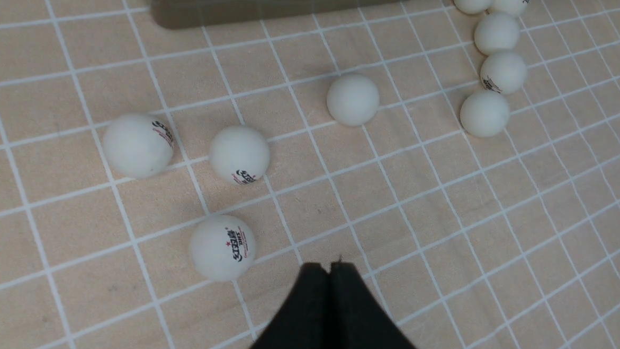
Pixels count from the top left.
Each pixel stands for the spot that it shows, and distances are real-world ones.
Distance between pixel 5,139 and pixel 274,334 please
11.0in
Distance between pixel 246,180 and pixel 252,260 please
2.1in
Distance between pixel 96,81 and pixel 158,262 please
5.0in
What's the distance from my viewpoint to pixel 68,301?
10.9in
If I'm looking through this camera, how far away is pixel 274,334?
3.2in
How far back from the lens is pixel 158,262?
11.8in
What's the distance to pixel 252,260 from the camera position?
11.5in
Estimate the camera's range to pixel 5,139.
11.5in
